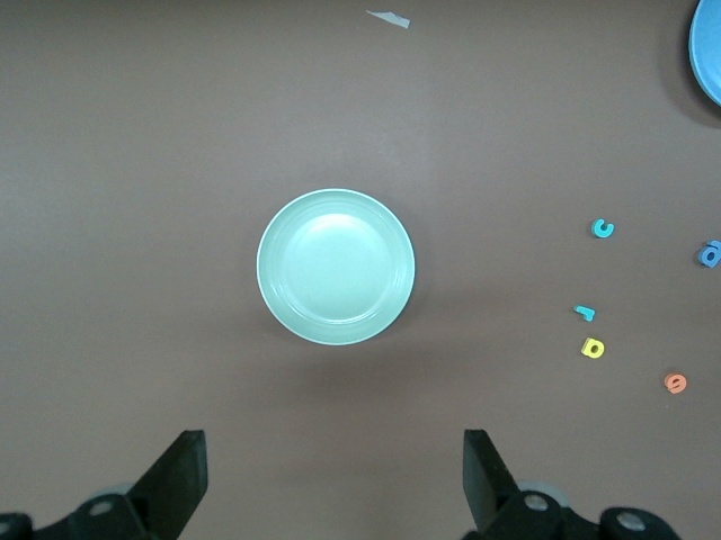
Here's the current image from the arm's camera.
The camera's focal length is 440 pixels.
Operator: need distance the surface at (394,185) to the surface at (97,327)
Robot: around 0.440 m
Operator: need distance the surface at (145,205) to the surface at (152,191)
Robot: around 0.020 m
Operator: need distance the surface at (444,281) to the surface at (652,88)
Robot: around 0.357 m
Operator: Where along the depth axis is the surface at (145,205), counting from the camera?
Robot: around 0.563 m
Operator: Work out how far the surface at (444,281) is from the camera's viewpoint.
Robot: around 0.576 m
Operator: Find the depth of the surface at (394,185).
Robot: around 0.560 m
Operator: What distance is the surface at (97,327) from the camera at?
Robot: around 0.583 m
